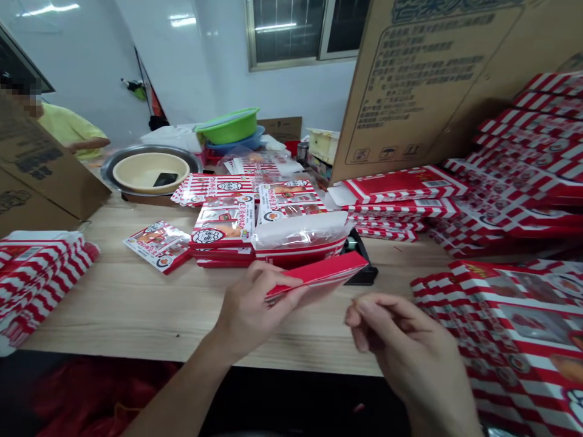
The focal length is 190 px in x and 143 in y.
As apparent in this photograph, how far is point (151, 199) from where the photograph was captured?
2.076ft

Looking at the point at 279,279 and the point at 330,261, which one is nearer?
the point at 279,279

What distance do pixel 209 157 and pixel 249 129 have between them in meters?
0.258

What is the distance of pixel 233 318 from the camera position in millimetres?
173

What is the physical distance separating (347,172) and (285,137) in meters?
1.742

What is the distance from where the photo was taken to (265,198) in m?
0.433

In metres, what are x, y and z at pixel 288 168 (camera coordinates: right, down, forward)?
(-0.016, -0.269, 0.793)

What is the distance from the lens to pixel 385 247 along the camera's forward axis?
1.709 feet

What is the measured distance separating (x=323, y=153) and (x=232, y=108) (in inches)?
55.92

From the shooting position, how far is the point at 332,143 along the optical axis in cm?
55.0

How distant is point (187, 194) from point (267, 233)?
1.445ft

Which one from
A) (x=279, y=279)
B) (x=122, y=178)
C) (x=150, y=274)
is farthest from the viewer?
(x=122, y=178)

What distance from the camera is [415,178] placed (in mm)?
498

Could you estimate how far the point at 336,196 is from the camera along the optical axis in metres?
0.514

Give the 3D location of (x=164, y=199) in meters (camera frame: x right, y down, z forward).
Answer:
(-0.479, -0.096, 0.641)

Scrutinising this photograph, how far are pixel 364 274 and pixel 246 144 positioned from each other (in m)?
0.781

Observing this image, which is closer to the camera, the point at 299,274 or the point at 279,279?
the point at 279,279

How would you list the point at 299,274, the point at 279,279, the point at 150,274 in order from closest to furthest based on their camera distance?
the point at 279,279 → the point at 299,274 → the point at 150,274

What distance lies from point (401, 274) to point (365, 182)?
27.8 centimetres

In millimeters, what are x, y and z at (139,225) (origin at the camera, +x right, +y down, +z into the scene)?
(-487, 30, 529)

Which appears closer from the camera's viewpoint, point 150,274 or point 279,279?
point 279,279

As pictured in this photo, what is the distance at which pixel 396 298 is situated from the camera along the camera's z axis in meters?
0.202

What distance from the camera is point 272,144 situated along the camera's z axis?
910mm
